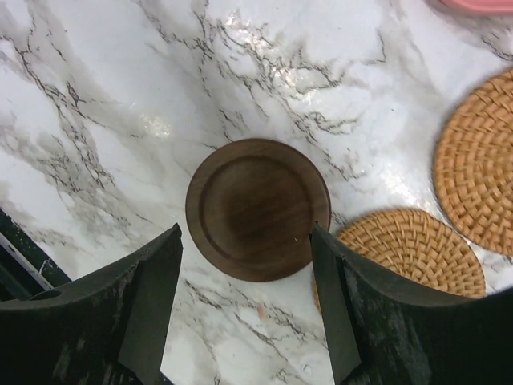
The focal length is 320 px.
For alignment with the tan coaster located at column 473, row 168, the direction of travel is right.
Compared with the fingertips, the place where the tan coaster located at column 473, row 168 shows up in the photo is higher.
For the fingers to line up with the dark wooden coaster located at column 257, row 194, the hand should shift 0.6 cm right.
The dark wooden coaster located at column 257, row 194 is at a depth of 19.2 cm.
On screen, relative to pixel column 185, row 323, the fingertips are higher.
